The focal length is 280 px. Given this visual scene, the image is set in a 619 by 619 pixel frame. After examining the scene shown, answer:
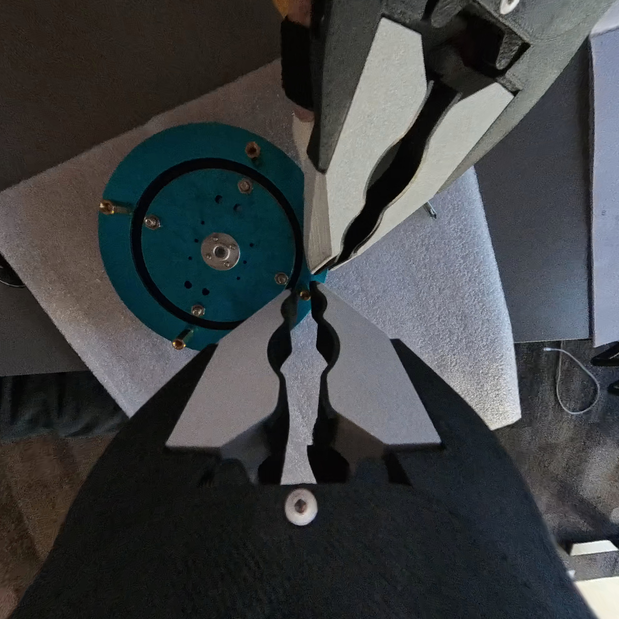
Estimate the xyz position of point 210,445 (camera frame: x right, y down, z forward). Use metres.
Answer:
(-0.023, 0.032, 0.063)

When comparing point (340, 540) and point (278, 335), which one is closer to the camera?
point (340, 540)

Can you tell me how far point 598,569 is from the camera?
1419 millimetres

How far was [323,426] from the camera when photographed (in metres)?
0.073

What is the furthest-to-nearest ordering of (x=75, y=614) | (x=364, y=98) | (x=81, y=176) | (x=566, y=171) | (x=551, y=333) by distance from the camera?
(x=551, y=333)
(x=566, y=171)
(x=81, y=176)
(x=364, y=98)
(x=75, y=614)

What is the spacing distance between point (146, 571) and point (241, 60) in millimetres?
207

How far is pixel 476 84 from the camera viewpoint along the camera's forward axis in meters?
0.096

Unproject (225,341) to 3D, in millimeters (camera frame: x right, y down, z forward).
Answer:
(-30, 11, 96)

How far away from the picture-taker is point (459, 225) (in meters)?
0.187

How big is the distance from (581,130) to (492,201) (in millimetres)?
68

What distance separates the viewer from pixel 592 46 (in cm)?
17.0

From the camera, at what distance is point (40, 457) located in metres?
0.961

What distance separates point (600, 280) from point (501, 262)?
8.2 cm

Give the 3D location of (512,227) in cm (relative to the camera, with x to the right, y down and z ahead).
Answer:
(13.9, -5.6, 19.5)

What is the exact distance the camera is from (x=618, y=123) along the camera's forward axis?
0.598 ft

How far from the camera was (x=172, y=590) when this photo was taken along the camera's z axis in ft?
0.131

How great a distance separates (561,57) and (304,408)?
0.714ft

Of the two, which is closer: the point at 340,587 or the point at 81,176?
the point at 340,587

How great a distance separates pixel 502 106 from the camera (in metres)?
0.103

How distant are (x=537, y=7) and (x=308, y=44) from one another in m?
0.064

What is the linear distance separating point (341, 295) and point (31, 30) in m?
0.214

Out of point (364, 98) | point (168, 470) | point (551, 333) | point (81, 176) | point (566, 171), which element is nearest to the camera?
point (168, 470)

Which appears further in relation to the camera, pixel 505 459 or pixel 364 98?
pixel 364 98
